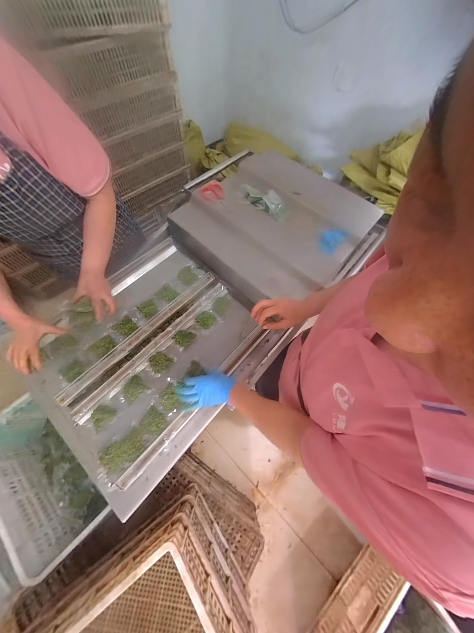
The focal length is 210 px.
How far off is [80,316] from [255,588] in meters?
1.57

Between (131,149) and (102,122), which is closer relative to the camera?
(102,122)

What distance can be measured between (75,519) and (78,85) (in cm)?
196.9

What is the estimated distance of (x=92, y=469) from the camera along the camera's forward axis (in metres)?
0.54

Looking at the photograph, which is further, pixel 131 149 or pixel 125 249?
pixel 131 149

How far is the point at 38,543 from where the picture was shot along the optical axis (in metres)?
0.70

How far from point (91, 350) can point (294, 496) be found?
1394 mm

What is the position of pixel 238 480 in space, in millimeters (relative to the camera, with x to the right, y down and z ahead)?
(8, 985, 1241)

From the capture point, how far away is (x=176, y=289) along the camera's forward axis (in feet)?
2.56

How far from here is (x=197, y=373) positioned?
2.009 ft

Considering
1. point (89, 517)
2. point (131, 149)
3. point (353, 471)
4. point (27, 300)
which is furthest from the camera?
point (27, 300)

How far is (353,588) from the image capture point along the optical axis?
82.0 centimetres

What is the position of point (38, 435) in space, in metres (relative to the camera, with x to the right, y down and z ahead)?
(-0.885, 0.529, 0.918)

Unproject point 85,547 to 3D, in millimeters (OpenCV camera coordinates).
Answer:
(-641, 975, 869)

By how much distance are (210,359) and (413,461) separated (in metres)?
0.57

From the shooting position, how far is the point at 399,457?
0.611 ft

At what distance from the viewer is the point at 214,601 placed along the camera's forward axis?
0.56m

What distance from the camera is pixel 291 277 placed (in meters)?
0.73

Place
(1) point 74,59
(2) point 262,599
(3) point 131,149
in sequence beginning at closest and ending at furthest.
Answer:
(1) point 74,59, (2) point 262,599, (3) point 131,149

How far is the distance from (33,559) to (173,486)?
45.9 cm

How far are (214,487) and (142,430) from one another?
0.76 meters

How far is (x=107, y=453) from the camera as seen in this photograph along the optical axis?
1.787 ft

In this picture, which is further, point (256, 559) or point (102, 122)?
point (102, 122)
